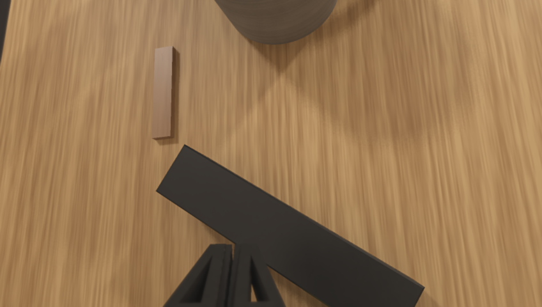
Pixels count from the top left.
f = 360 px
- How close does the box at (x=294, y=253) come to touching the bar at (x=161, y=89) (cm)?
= 2.8
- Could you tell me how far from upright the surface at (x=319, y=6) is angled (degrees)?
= 4
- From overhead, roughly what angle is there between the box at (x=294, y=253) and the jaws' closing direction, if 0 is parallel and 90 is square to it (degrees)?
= 32
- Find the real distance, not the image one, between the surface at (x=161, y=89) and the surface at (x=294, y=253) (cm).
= 13.8
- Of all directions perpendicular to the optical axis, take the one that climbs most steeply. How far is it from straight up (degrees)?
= 71
